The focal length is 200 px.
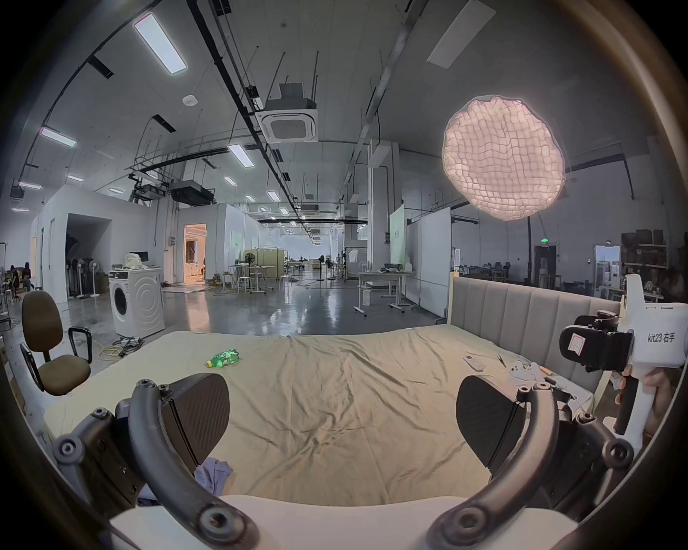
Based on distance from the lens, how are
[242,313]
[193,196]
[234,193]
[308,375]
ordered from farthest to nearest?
[234,193]
[193,196]
[242,313]
[308,375]

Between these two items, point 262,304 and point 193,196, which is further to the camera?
point 193,196

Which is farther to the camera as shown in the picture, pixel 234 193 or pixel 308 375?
pixel 234 193

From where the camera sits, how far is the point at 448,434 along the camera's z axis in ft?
1.33

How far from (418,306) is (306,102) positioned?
433.5cm

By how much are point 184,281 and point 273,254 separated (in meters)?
3.53

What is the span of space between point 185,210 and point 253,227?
2837 millimetres

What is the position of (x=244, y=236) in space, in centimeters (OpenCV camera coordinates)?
(-365.7, -145.3, 684.3)

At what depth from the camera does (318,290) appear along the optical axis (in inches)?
235.68

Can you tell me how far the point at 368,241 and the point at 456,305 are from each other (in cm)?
537.6

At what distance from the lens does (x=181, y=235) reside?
5824 millimetres

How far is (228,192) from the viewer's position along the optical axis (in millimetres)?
6569

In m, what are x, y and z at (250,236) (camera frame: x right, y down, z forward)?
(-3.432, -1.465, 6.905)

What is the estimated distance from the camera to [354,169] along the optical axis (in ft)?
22.96

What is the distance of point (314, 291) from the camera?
5733 mm

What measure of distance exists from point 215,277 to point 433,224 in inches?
262.33

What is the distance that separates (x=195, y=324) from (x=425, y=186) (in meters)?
8.47

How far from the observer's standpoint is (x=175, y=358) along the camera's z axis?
2.372 ft

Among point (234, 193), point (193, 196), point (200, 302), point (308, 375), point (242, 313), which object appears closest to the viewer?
point (308, 375)

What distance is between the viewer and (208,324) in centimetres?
271.2

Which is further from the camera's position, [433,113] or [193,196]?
[193,196]

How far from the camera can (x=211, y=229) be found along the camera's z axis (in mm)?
6123

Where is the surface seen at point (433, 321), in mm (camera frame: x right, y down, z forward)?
(1425, 724, 3045)
